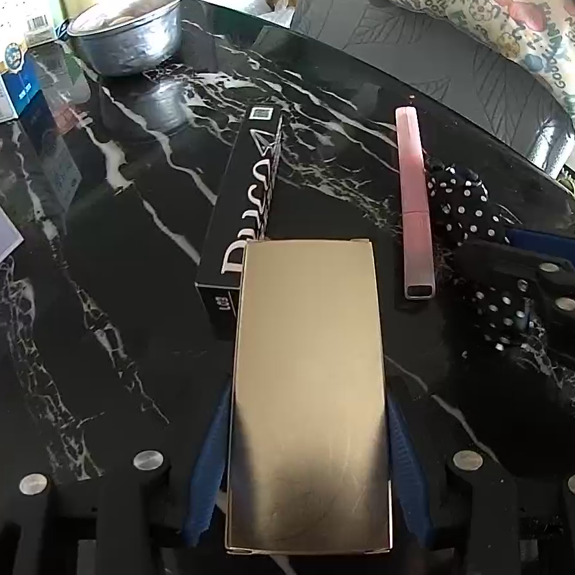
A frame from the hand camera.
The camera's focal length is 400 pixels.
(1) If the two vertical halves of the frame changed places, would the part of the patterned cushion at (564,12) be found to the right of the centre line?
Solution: no
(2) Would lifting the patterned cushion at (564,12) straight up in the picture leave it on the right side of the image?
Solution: yes
